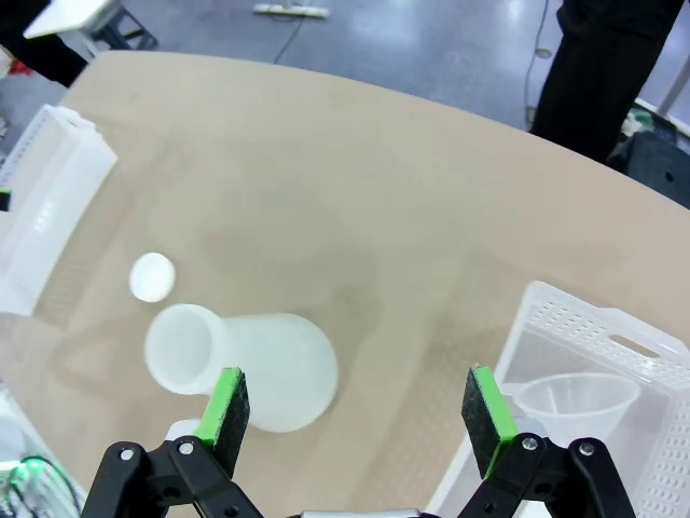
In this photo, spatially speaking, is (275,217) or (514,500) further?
(275,217)

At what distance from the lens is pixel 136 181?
17.74 inches

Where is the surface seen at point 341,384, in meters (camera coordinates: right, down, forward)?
(-0.006, 0.105, 0.330)

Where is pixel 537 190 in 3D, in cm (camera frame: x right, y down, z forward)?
(19.0, -7.4, 35.4)

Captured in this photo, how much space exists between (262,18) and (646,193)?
6.911 feet

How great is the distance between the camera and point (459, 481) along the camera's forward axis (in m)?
0.284

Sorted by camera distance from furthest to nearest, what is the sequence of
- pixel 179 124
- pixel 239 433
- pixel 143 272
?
pixel 179 124
pixel 143 272
pixel 239 433

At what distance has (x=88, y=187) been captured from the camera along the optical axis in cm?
44.4

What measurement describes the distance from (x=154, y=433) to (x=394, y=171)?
36.8 centimetres

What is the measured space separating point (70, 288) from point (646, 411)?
668mm

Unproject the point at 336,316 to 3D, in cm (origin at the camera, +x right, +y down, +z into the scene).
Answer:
(-1.0, 4.7, 34.9)

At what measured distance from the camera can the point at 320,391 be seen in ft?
1.001

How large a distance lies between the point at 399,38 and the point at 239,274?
1649 millimetres

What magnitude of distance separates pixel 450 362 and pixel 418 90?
4.671 feet

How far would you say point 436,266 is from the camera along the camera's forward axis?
348 mm

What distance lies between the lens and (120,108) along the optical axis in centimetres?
51.4

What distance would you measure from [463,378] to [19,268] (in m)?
0.547

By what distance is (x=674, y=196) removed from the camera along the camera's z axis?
73.3 cm

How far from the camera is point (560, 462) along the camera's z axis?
83 mm

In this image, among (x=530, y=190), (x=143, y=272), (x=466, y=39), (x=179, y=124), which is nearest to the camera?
(x=530, y=190)

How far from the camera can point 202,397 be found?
0.347m

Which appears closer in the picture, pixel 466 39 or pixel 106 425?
pixel 106 425

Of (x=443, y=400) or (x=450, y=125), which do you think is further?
(x=450, y=125)
